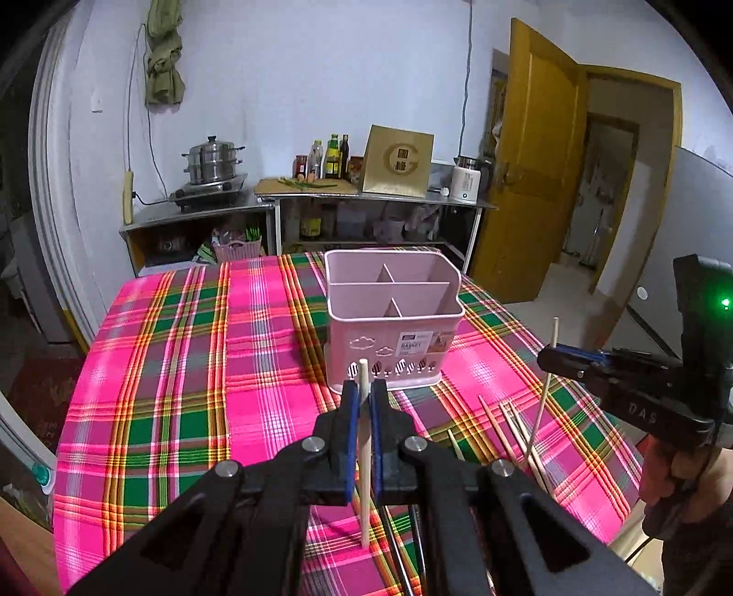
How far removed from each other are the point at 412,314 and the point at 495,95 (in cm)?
191.9

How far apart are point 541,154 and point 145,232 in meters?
2.203

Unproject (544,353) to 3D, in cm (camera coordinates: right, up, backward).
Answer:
(13.4, -2.8, -17.6)

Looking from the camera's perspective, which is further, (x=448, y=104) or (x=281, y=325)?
(x=448, y=104)

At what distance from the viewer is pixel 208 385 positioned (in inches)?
12.02

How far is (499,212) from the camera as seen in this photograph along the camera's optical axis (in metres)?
1.403

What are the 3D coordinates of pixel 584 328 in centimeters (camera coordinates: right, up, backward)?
(180.1, -11.1, -175.7)

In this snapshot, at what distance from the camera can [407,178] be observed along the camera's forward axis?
113.6cm

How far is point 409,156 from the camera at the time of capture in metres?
1.065

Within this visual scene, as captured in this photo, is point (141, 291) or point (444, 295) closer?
point (444, 295)

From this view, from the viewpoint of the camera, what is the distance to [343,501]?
6.7 cm

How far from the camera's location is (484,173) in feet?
3.911

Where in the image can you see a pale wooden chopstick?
[364,459]

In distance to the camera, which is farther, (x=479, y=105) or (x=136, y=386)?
(x=479, y=105)

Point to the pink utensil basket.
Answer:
(392, 317)

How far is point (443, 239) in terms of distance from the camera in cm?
167.9

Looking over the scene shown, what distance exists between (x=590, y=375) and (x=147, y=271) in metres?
1.501

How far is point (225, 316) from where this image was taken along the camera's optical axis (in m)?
0.420

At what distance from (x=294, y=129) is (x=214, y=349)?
1374 mm

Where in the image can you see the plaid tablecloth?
(183, 367)
